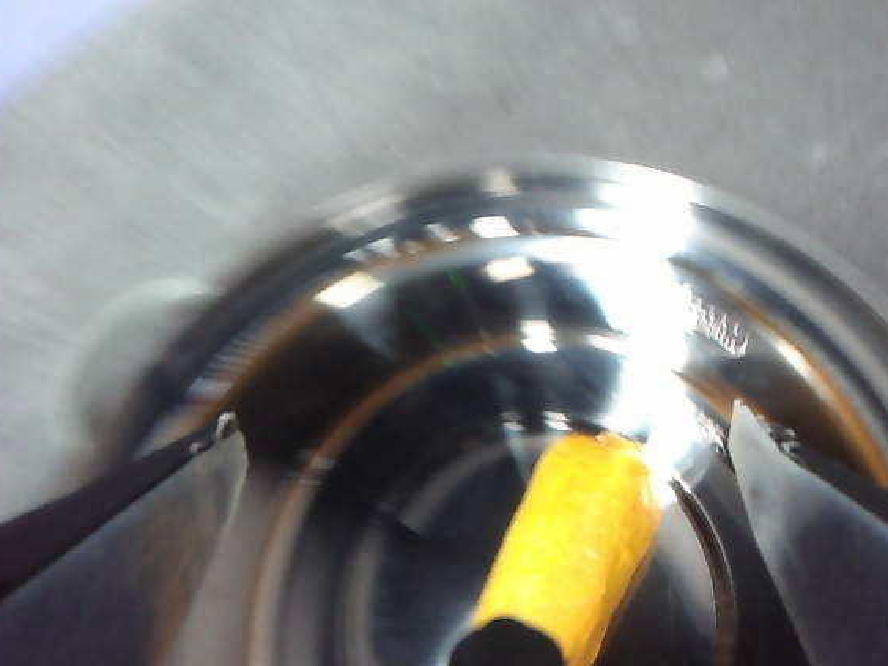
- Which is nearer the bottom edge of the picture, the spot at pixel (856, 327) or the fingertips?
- The fingertips.
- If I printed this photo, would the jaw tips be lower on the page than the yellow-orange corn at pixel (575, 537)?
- No.
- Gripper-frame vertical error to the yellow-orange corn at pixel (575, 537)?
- Down by 69 mm.
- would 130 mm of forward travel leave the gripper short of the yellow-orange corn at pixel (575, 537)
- No.
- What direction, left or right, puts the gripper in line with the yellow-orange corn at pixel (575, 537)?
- Right.
